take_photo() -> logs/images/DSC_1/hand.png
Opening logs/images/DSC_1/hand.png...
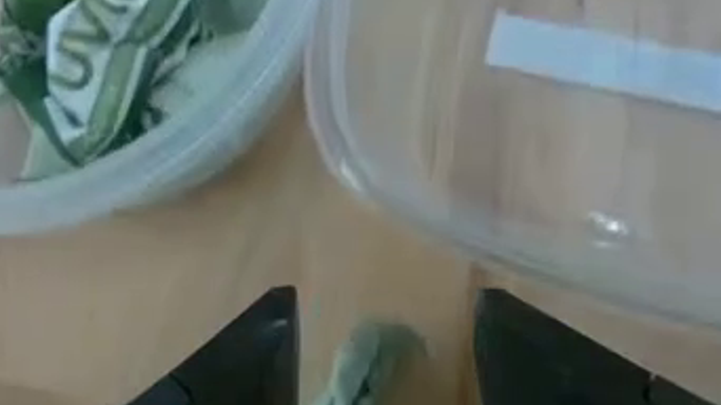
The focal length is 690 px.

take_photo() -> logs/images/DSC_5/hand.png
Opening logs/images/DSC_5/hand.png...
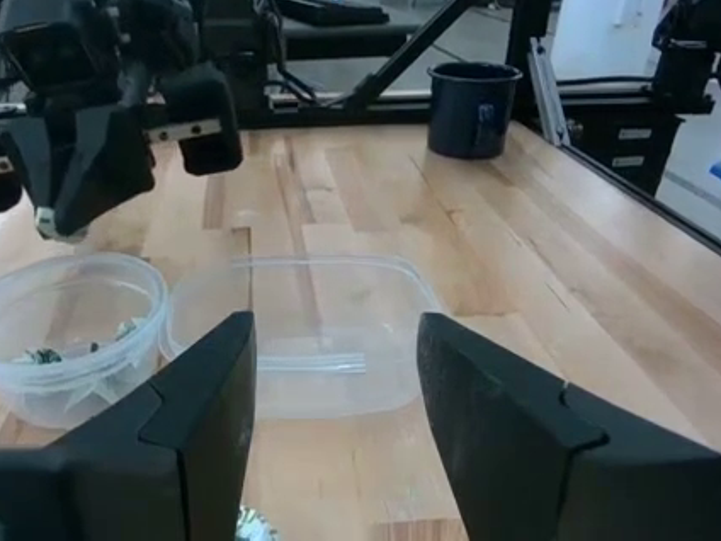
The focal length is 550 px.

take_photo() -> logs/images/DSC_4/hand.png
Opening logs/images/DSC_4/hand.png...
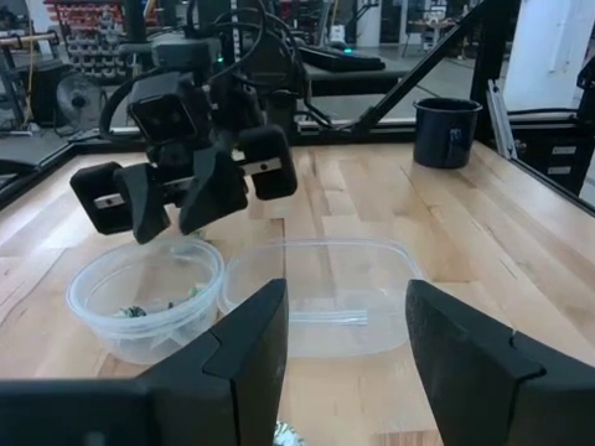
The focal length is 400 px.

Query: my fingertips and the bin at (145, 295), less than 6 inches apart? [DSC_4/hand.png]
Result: No
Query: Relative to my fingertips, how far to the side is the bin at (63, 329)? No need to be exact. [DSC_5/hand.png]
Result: Left: 7 inches
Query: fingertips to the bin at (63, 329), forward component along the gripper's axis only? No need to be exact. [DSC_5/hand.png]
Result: Around 10 inches
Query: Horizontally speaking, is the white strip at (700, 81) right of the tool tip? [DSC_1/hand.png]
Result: Yes
